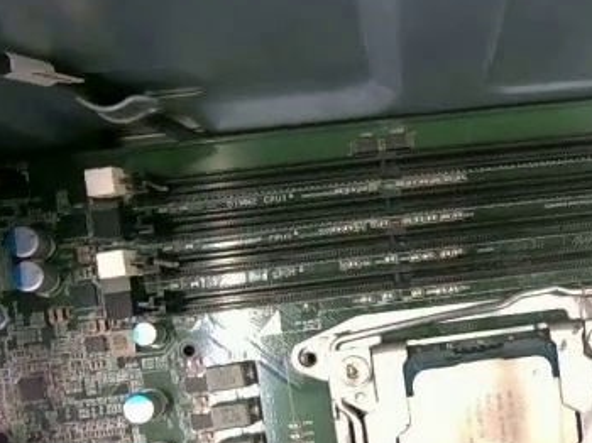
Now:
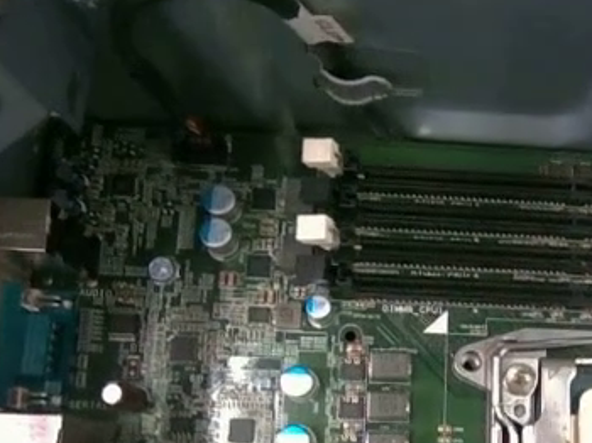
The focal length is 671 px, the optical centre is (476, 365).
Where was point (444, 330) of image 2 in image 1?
[277, 330]
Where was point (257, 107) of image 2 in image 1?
[37, 135]
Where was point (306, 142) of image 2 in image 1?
[88, 175]
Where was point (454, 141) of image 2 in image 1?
[256, 129]
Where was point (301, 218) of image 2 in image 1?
[99, 257]
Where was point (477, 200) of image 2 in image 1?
[289, 191]
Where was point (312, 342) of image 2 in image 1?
[153, 362]
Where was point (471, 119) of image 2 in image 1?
[264, 106]
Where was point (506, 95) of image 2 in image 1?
[286, 84]
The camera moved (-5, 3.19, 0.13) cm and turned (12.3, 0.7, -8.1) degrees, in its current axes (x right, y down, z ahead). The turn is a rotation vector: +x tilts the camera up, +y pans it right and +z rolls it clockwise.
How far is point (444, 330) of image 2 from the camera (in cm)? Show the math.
Same point in image 1: (277, 330)
Lens distortion: small
With the camera's turn undone = (277, 330) rotated by (-12.3, -0.7, 8.1) degrees = (263, 446)
Disparity in x = 263 - 444 = -181 px
Pixels from centre = 263 - 476 = -213 px
Depth = (focal length * move right - pixels from centre * move ahead) / disparity = (671 * (-5) - (-213) * 0.13) / (-181) = (-3355 - (-27.69)) / (-181) = -3327.31 / (-181) = 18.4 cm
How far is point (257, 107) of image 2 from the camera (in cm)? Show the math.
Same point in image 1: (37, 135)
Lens distortion: too large to triangulate
Estimated depth: about 17.8 cm
